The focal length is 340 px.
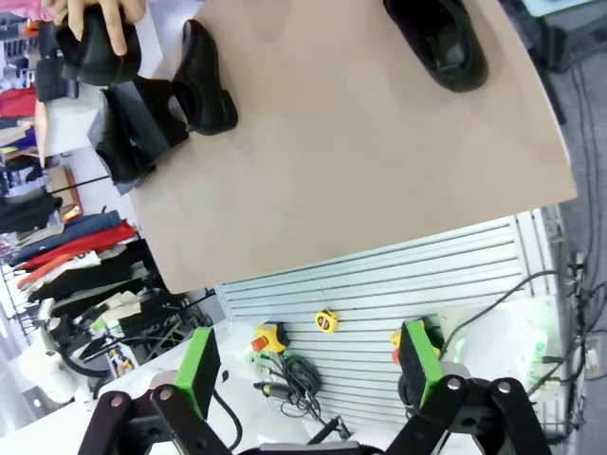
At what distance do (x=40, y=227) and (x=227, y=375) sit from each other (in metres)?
1.48

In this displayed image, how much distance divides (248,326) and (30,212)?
1.50 meters

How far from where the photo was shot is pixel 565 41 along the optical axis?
0.60 m

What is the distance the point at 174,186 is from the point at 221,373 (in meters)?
0.58

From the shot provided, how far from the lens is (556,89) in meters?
0.89

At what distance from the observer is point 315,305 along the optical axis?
88.9 cm

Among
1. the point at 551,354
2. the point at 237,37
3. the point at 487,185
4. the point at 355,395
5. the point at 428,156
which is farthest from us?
the point at 355,395

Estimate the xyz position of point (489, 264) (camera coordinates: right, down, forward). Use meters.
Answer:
(0.333, 0.056, 0.548)

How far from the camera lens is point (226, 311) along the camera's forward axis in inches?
47.76

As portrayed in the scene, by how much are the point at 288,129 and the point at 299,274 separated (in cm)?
42.6

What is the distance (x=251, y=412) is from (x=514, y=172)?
3.967ft

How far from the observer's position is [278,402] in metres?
1.17

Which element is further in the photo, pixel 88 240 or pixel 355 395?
pixel 88 240

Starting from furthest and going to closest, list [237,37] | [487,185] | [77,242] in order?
1. [77,242]
2. [237,37]
3. [487,185]

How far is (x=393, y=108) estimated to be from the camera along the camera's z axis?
1.443ft

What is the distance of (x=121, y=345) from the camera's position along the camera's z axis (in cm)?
282.2

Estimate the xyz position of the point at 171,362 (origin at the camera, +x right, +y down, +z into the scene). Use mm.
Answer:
(-843, 830, 1997)

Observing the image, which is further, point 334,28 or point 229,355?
point 229,355

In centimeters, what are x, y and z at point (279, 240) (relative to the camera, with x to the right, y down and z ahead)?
(-4.6, 1.4, 68.0)

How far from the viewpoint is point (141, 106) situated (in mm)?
706

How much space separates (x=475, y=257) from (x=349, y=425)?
28.32 inches

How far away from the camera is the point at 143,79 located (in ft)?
2.30

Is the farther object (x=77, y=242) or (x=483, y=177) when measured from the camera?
(x=77, y=242)
